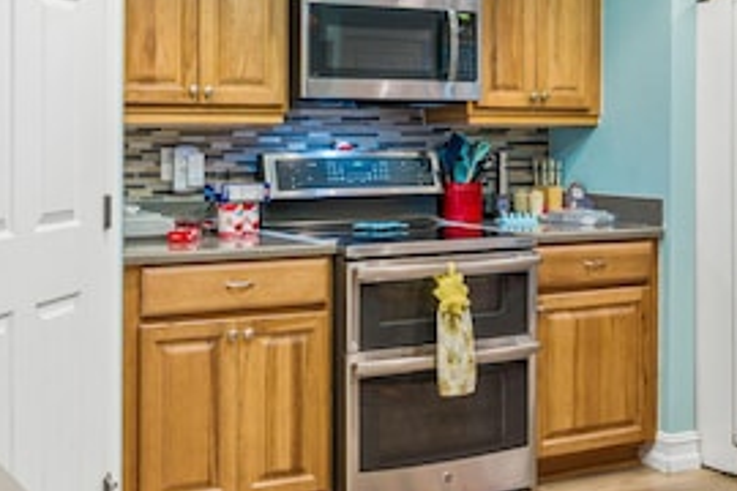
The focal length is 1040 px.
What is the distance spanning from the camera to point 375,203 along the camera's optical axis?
3.95m

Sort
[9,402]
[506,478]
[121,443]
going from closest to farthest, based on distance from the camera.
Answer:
[9,402], [121,443], [506,478]

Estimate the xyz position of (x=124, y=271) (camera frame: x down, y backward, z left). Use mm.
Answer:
(74, -2948, 700)

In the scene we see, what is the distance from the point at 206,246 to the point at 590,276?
146cm

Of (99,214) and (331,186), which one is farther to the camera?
(331,186)

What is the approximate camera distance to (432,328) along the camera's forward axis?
342 cm

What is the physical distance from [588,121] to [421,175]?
0.74 m

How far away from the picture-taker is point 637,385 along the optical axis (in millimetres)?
4033

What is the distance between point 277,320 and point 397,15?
3.83 feet

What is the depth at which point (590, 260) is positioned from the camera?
3.86 m

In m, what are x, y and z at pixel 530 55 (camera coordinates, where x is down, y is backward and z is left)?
(-0.73, -4.02, -0.62)

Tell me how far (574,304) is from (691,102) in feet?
2.88

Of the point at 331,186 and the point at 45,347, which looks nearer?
the point at 45,347

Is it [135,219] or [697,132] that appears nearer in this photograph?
[135,219]

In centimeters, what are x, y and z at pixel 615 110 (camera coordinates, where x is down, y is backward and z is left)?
(-54, -417, -96)

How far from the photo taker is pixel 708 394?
407 centimetres

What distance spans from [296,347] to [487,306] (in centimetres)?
69

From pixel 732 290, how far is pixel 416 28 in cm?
149

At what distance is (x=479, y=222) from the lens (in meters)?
4.03

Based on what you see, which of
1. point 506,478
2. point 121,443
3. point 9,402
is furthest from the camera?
point 506,478

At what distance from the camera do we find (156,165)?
11.5 ft

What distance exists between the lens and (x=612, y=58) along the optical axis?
13.6 ft

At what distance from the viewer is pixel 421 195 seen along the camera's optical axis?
402 cm
